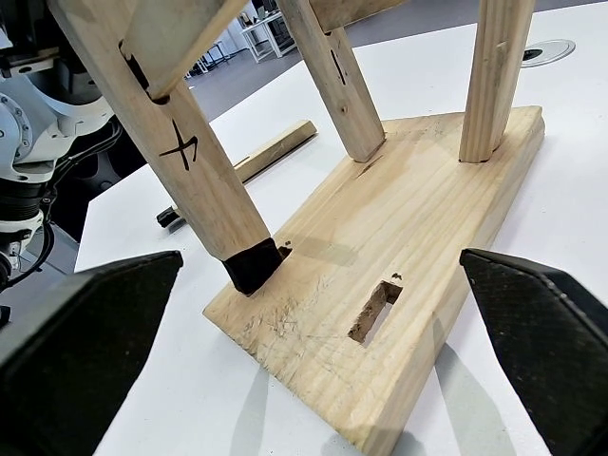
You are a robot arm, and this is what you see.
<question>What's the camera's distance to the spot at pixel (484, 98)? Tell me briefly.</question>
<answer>The spot at pixel (484, 98) appears at a camera distance of 16.2cm.</answer>
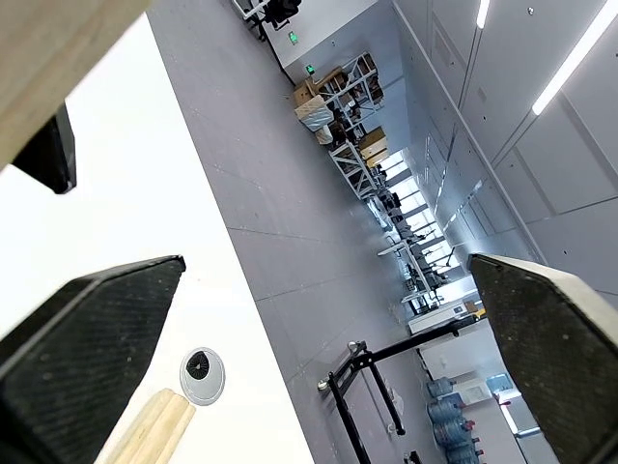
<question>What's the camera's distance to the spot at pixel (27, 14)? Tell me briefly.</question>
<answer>The spot at pixel (27, 14) appears at a camera distance of 8.2cm.</answer>
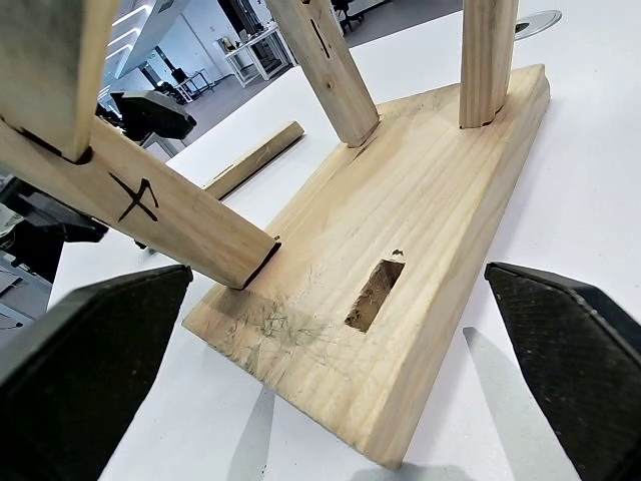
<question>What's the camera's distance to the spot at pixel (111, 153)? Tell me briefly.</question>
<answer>The spot at pixel (111, 153) appears at a camera distance of 13.0cm.</answer>
